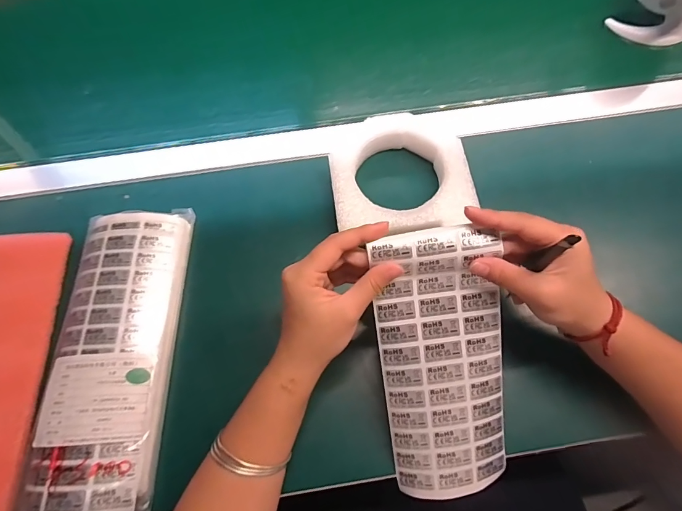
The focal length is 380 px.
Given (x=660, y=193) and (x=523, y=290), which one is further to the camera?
(x=660, y=193)

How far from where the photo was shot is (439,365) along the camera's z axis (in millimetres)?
308

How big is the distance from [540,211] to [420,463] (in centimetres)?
30.2

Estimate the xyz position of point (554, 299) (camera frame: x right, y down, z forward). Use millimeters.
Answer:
(160, 33, 271)

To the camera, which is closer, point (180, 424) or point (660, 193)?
point (180, 424)

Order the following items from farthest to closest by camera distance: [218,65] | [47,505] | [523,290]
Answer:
[218,65], [47,505], [523,290]

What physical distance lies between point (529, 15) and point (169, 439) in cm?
74.9

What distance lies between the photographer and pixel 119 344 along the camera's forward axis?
0.361 metres

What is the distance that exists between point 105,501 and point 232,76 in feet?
3.451

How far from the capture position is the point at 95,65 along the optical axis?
3.247 ft

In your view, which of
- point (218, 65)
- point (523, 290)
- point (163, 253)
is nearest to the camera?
point (523, 290)

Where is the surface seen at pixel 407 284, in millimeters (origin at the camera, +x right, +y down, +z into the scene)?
(56, 24, 303)

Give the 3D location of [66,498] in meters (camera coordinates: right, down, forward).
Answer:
(-0.217, 0.195, 0.313)

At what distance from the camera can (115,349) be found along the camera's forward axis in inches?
14.13

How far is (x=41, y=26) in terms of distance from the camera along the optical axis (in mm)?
889

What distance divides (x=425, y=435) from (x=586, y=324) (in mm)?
158

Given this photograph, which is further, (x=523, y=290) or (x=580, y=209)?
(x=580, y=209)

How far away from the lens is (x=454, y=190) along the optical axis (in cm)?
38.8

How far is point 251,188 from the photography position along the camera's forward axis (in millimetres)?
453

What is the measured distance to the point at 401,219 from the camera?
0.380 m

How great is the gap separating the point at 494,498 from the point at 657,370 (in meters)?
0.371

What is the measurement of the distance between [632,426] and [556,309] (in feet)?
0.550

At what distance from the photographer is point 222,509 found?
288 mm
